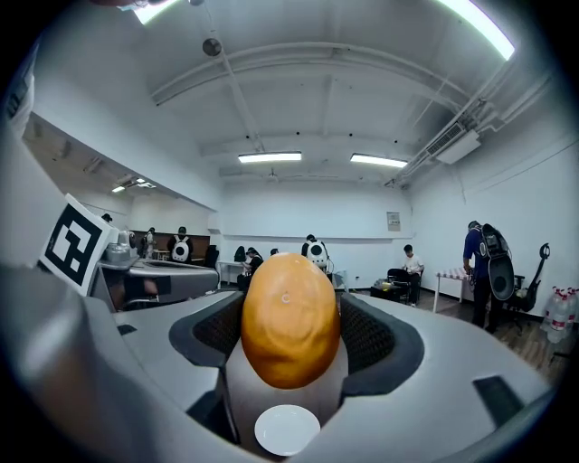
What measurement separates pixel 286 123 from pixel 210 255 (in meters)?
4.239

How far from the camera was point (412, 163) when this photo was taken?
271.5cm

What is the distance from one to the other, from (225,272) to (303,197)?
3.543 meters

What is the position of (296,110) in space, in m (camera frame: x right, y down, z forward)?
(0.126, -2.249, 2.216)

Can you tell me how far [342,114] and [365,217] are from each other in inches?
114.20

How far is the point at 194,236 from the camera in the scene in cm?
461.5

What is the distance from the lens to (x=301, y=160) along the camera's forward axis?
368.3 cm

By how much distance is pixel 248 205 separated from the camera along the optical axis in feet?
14.578

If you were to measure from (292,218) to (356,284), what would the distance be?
2802 millimetres

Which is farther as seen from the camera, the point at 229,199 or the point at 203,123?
the point at 229,199

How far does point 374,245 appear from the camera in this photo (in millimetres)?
3783

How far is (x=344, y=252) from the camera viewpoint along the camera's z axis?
3.885 m

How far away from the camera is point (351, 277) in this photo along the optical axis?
147.81 inches

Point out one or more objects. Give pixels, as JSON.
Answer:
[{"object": "food", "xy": [289, 317]}, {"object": "white plate", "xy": [287, 429]}]

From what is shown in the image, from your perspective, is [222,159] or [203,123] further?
[222,159]

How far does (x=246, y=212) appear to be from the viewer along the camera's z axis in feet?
14.510

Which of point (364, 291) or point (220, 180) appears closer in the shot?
point (364, 291)

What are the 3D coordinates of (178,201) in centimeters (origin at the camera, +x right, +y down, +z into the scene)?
(-482.5, -109.4, 499.5)
